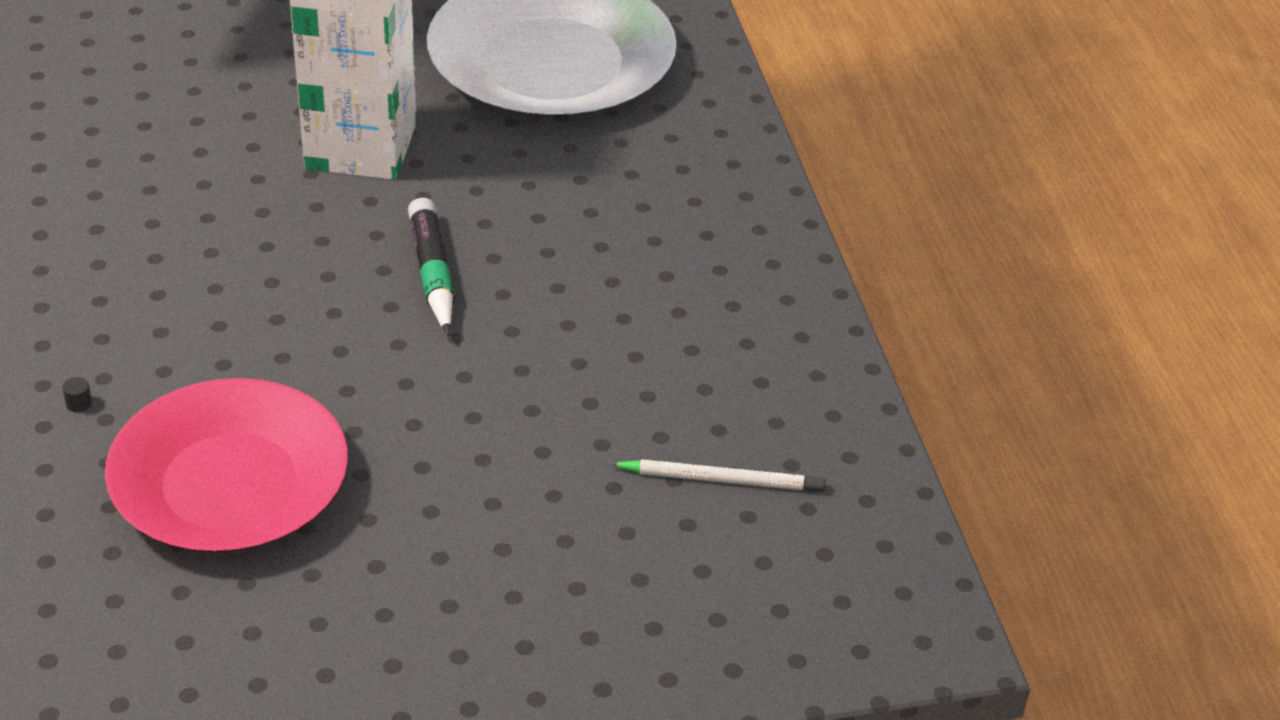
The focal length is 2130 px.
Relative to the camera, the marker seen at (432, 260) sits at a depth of 1.4 m.
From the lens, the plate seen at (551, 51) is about 1.6 m away.
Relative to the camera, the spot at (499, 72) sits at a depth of 1.6 m.
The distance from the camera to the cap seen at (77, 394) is 1.3 m.
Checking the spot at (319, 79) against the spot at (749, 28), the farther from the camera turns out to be the spot at (749, 28).
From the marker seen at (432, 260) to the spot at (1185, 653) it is 1.0 m.
